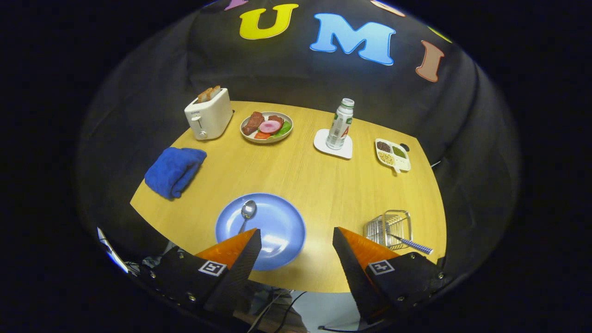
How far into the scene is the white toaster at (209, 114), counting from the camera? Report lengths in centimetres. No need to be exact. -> 41 centimetres.
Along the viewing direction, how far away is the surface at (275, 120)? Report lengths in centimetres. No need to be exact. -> 56 centimetres.
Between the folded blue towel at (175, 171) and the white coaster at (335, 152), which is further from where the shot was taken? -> The white coaster.
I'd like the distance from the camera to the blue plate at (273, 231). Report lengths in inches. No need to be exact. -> 12 inches.
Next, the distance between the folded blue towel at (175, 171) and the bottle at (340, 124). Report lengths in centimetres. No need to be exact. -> 51 centimetres.
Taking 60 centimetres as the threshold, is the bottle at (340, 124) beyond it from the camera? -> No.
